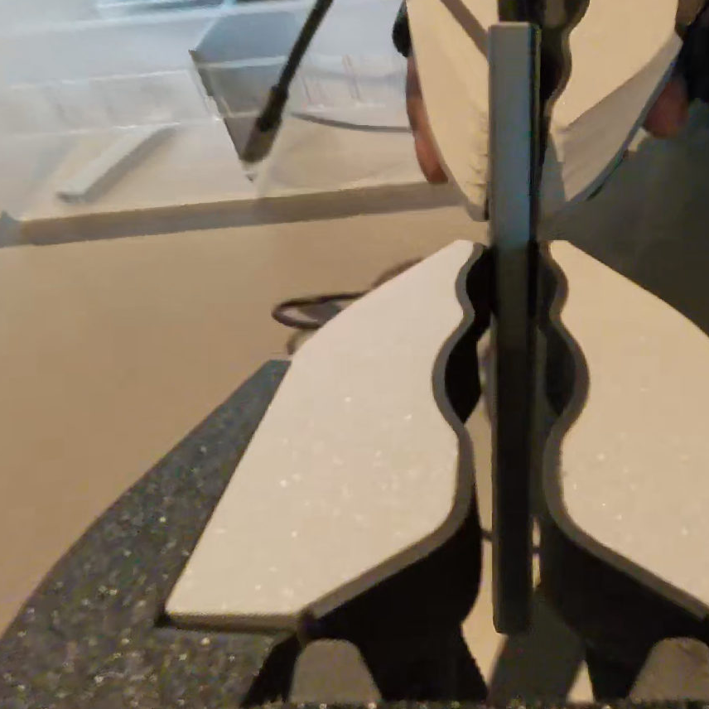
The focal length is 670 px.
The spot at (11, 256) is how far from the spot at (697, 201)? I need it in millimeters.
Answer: around 349 millimeters
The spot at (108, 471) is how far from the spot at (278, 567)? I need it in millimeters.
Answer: around 212 millimeters
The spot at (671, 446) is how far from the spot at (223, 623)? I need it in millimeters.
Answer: around 51 millimeters
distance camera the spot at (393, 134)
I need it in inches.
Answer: around 13.6 inches
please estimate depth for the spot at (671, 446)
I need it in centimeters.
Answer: around 7.4 centimeters
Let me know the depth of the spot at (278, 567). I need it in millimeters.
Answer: around 72 millimeters
